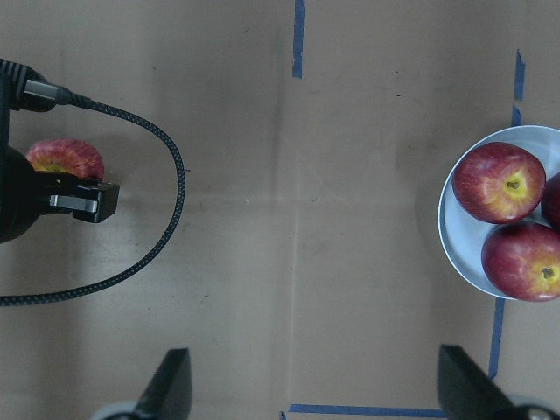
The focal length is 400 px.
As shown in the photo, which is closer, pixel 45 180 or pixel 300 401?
pixel 45 180

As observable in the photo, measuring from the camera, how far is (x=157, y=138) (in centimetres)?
43.4

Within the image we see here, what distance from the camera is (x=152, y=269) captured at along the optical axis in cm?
44.8

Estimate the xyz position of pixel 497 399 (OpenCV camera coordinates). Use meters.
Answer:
(0.058, 0.053, 0.111)

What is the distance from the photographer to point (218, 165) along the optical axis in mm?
437

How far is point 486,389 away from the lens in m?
0.113

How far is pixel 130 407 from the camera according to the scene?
1.523ft

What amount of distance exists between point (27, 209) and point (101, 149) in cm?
16.7

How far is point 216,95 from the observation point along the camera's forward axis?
430 millimetres

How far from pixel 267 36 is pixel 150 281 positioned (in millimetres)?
294

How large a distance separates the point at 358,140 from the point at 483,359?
0.284 m

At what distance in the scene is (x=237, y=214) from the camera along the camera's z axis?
0.442 metres

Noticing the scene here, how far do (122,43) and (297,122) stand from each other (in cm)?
20.2

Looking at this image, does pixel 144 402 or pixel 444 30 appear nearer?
pixel 144 402

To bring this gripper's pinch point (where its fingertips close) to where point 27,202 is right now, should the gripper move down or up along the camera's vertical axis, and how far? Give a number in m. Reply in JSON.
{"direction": "up", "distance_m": 0.063}

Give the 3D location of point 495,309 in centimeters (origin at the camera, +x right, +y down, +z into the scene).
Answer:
(23.4, 11.4, 45.0)

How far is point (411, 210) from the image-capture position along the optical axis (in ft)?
1.441

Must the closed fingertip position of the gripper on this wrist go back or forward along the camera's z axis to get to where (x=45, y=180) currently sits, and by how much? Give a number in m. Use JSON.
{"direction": "forward", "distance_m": 0.154}

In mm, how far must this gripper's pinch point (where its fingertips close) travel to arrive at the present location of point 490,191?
282

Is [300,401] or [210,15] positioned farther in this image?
[300,401]

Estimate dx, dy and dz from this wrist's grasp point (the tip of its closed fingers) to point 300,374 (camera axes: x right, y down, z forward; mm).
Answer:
(6, 129, 299)

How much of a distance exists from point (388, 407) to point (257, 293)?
0.200 meters

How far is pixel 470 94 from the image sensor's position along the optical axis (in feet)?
1.399

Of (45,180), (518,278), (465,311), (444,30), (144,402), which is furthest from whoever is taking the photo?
(465,311)

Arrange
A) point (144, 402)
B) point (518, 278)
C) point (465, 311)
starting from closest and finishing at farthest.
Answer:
point (144, 402)
point (518, 278)
point (465, 311)

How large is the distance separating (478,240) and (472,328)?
0.335ft

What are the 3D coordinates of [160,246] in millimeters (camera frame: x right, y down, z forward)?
(-136, 43, 442)
